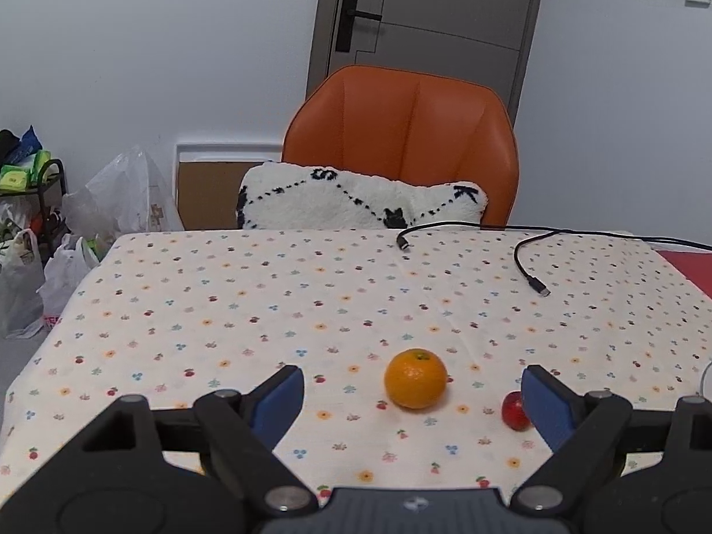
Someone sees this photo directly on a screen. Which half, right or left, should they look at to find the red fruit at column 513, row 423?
right
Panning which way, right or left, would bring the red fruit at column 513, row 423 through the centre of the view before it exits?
right
